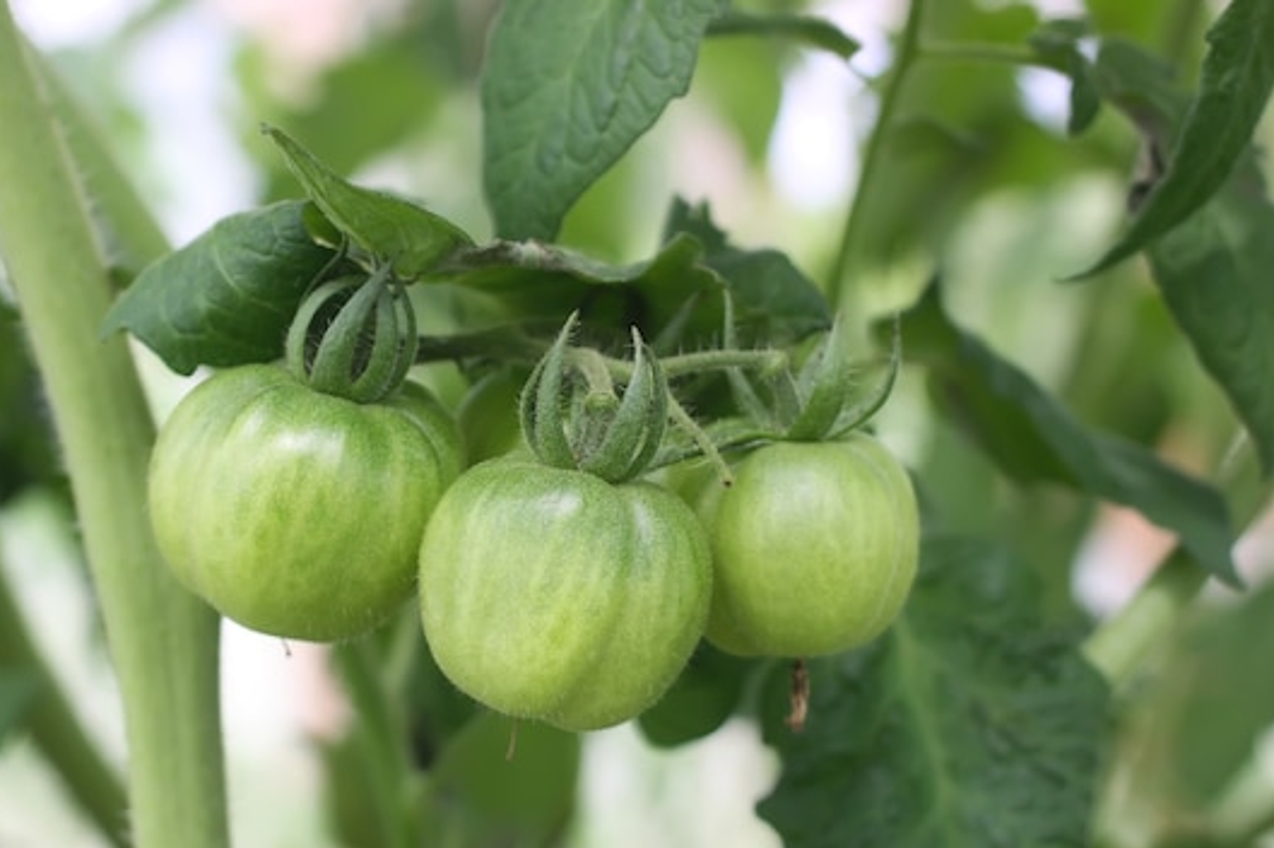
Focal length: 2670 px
Width-wise, the green tomato located at x=297, y=499 comes in at 1.8 inches.
The estimate for the length of the tomato cluster is 4.7 inches.
The camera is separated from the dark green leaf located at x=1058, y=437 by 20.0 inches.
At its longest, the dark green leaf located at x=1058, y=437 measures roughly 3.1 inches.
Relative to the camera, the green tomato located at x=297, y=499 sits at a depth of 16.2 inches.
